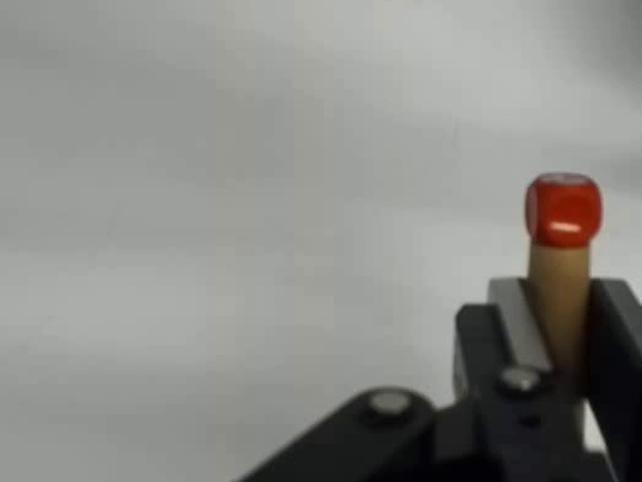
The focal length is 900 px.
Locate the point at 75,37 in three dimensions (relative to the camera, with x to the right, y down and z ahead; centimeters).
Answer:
(-7.1, -5.9, 27.1)

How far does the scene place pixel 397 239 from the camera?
27.8 centimetres

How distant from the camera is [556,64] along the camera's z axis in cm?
27.5

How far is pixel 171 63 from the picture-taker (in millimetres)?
272

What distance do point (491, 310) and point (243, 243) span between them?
129 millimetres

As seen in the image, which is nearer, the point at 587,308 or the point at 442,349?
the point at 587,308

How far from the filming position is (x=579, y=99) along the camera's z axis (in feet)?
0.905

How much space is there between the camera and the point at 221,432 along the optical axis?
281mm

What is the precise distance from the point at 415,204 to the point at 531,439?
0.172 meters

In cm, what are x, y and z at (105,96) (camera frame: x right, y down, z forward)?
(-6.3, -4.3, 27.2)

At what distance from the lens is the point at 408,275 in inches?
10.98

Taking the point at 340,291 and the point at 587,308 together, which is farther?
the point at 340,291

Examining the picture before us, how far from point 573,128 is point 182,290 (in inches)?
5.12

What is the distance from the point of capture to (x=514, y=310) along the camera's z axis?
0.504ft

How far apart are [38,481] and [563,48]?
0.680 feet

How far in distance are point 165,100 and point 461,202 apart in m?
0.094

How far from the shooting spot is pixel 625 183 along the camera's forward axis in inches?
10.96

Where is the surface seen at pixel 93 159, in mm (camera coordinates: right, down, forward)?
(-67, -24, 274)

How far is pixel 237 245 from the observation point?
0.908ft

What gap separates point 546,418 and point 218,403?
0.176 m
